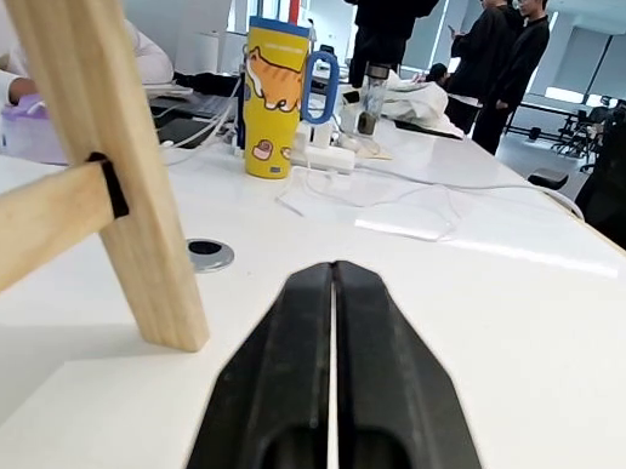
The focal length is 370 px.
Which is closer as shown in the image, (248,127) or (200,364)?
(200,364)

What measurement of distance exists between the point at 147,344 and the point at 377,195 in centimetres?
44.1

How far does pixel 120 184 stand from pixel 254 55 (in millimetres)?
416

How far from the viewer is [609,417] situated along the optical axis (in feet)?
0.730

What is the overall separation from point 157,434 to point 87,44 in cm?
16.4

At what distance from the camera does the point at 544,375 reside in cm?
25.2

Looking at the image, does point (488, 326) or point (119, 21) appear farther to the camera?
point (488, 326)

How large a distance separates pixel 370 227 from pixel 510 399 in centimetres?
26.9

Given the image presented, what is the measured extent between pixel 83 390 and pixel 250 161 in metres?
0.430

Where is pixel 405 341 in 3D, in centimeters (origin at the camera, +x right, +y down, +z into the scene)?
(1.7, 2.0, 6.6)

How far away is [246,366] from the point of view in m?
0.064

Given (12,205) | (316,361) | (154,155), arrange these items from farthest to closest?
(154,155)
(12,205)
(316,361)

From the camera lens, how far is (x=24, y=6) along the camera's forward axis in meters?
0.130

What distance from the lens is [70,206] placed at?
138 mm

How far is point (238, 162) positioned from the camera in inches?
25.03

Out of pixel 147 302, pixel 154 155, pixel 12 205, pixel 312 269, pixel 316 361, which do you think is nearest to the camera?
pixel 316 361

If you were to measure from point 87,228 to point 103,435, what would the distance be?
0.097m

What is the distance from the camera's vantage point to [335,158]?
0.664 m

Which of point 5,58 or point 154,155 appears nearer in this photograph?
point 154,155

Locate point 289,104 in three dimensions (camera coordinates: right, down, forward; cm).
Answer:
(-3.3, -18.3, 53.9)

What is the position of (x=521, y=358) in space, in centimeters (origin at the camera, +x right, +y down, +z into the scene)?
(15.5, 9.2, 26.6)

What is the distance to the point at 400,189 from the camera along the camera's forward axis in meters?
0.643

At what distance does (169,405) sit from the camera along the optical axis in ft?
0.608
